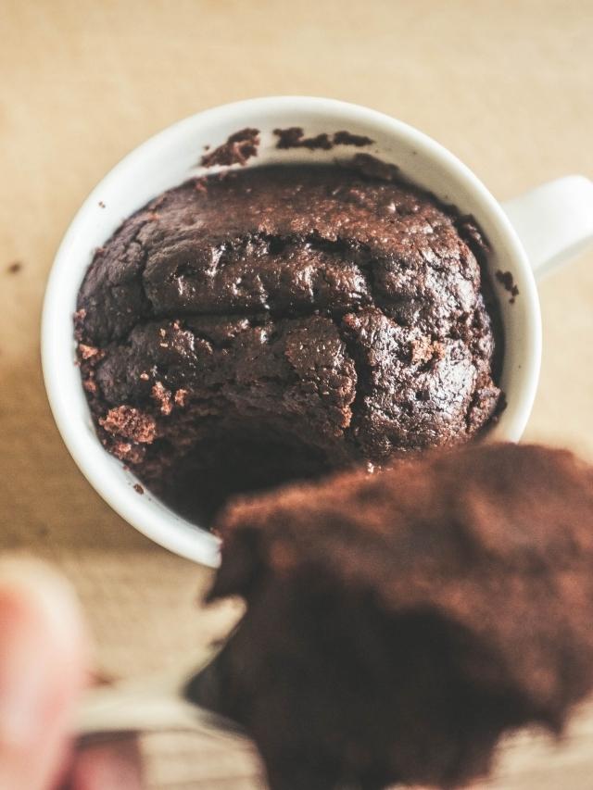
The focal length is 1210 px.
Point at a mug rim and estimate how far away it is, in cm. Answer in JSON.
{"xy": [63, 341], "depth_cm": 20.5}
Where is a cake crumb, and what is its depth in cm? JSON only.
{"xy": [233, 149], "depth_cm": 21.2}
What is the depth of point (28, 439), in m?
0.24
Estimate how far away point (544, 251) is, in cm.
20.7
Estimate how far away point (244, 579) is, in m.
0.15
